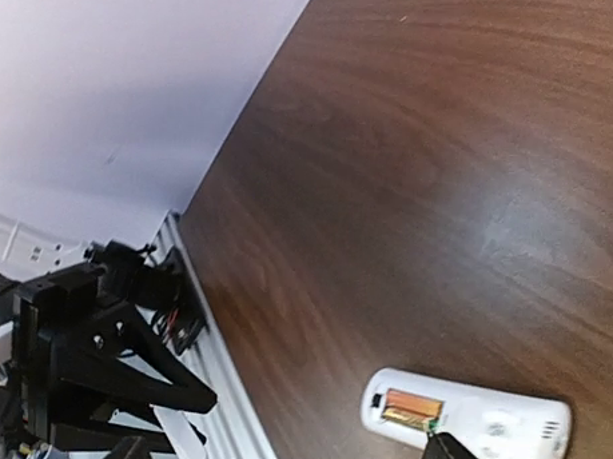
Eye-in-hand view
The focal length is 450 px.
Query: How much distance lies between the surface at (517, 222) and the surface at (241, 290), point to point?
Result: 0.326 m
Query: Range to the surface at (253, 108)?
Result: 0.673 m
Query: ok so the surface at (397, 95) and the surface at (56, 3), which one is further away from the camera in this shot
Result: the surface at (56, 3)
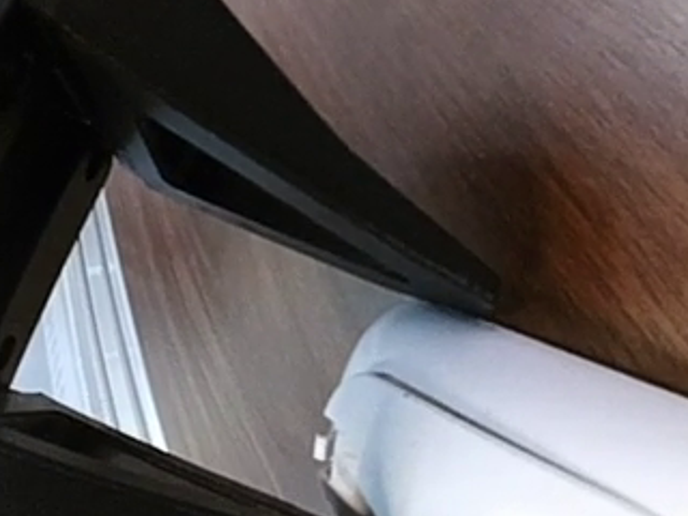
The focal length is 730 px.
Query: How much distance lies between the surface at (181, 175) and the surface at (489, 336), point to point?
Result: 0.060 m
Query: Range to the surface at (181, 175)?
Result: 0.127 m
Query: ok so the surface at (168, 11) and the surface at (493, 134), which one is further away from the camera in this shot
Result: the surface at (493, 134)
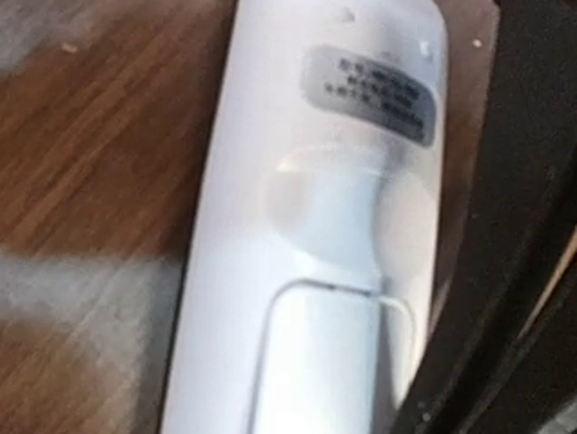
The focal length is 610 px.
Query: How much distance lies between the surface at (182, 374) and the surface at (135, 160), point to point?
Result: 0.039 m
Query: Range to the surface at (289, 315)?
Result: 0.092 m
